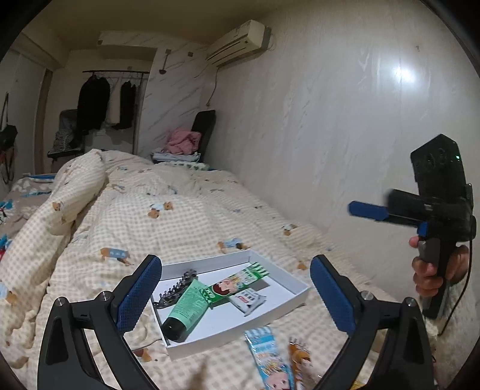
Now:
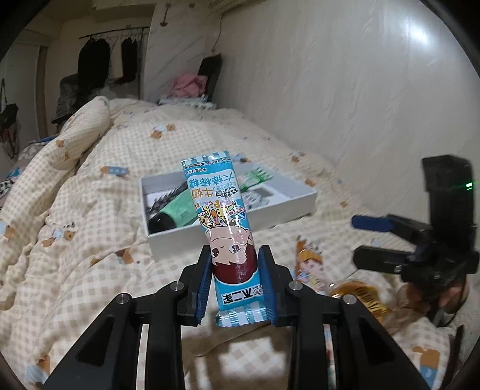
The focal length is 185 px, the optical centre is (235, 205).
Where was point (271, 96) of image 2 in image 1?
[263, 160]
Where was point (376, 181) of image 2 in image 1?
[365, 245]
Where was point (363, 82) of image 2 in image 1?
[355, 147]
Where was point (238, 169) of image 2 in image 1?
[235, 257]
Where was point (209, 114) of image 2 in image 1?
[201, 176]
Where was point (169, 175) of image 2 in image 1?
[170, 266]
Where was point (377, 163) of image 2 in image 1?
[366, 228]
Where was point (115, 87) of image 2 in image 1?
[111, 131]
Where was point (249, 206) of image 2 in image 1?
[248, 306]
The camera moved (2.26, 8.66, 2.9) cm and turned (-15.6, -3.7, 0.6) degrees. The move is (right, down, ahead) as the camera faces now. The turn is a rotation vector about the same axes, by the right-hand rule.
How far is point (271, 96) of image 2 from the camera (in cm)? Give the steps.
Match in image 1: (263, 160)
Lens distortion: too large to triangulate
Estimated depth ~ 94.8 cm
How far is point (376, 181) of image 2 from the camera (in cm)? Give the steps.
Match in image 1: (365, 245)
Lens distortion: too large to triangulate
Estimated depth ~ 54.9 cm
